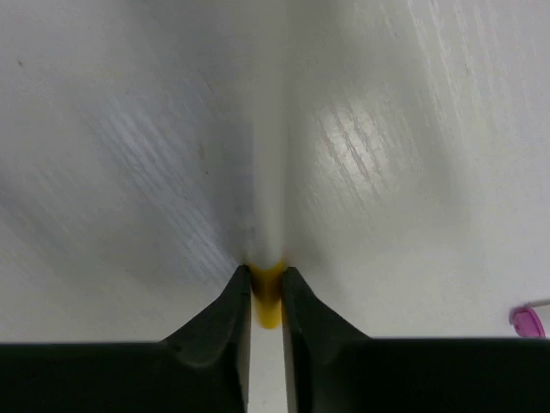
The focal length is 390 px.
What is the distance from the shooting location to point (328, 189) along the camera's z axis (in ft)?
0.430

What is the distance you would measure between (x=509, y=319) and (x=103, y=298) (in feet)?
0.548

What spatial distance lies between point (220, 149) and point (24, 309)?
0.106 meters

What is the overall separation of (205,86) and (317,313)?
7.2cm

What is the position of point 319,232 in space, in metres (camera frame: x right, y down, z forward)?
(0.016, 0.009, 0.139)

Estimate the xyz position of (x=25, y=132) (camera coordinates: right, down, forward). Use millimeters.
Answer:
(-77, -23, 119)

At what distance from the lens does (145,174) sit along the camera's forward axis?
0.127 meters

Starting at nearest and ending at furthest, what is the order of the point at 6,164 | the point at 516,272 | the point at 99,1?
1. the point at 99,1
2. the point at 6,164
3. the point at 516,272

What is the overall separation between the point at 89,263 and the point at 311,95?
100mm

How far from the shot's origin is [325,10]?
0.106m

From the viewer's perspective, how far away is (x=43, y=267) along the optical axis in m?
0.143

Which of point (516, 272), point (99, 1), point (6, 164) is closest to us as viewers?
point (99, 1)

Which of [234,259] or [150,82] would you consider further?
[234,259]

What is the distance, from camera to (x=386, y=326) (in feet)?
0.528

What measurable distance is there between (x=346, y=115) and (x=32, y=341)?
6.34 inches

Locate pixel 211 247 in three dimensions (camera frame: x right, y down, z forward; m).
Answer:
(-0.023, 0.015, 0.141)

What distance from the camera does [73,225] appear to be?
0.135 metres

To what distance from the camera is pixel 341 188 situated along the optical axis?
13.1cm

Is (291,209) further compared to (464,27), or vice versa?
(291,209)

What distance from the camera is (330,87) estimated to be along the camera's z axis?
0.116 meters

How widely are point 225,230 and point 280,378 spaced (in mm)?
82

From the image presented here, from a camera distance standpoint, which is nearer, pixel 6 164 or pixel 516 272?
pixel 6 164

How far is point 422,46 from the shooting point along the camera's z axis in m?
0.111
